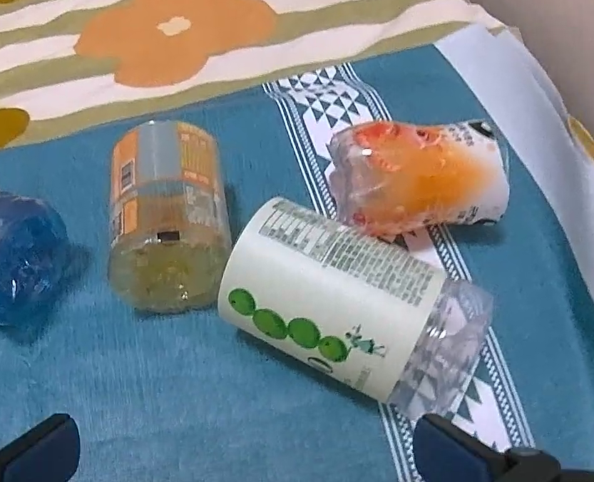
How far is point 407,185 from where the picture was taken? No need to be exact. Around 25 centimeters.
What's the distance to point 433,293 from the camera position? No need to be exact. The camera is 20 centimeters from point 433,293.
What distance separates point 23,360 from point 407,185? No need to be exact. It comes to 21 centimeters.
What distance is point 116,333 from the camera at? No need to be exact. Roughly 25 centimeters.
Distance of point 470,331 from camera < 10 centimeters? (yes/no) no
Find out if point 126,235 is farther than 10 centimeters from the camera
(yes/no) yes
